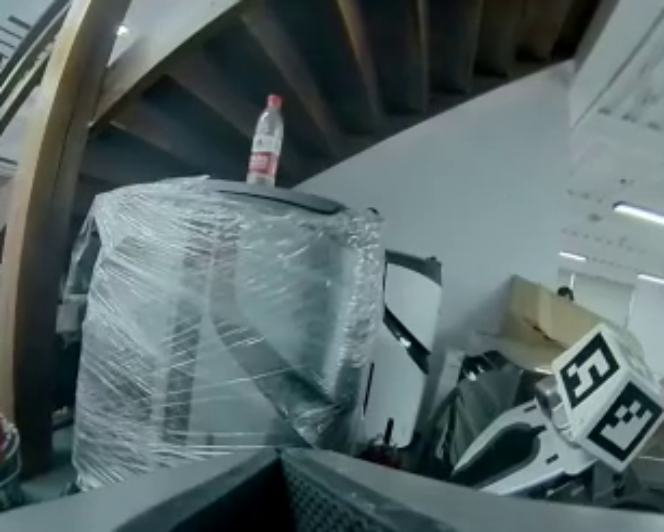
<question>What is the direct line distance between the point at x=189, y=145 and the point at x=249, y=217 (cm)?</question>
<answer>96 cm</answer>
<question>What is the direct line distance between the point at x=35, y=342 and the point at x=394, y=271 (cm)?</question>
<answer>134 cm</answer>
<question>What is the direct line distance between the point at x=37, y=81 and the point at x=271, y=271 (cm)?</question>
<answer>135 cm</answer>
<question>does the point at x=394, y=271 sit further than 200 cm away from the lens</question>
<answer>No</answer>
